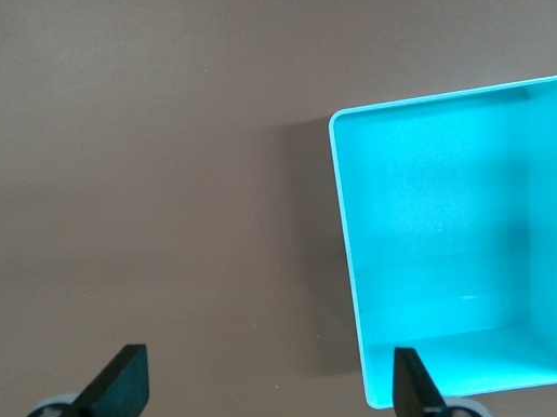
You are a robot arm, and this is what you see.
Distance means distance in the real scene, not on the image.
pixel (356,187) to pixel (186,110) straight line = 209 mm
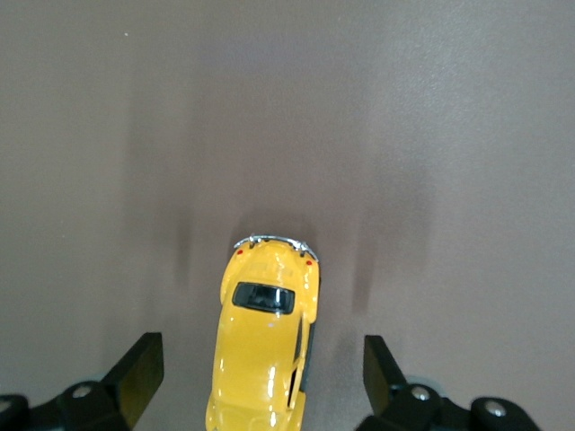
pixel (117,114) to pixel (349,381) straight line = 183 mm
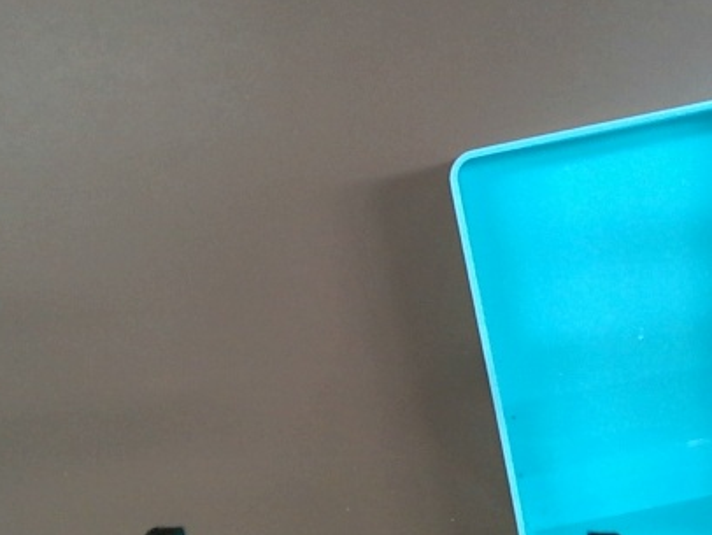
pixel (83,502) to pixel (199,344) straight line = 160 mm
